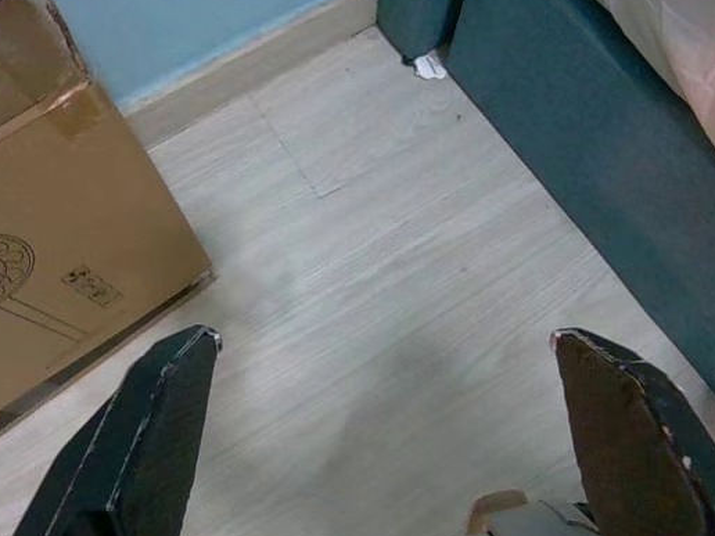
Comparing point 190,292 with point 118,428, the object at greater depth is point 190,292.
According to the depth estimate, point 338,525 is 54.2 cm from the camera.
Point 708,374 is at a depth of 59.9 cm.
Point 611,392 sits 8.8 cm from the camera.
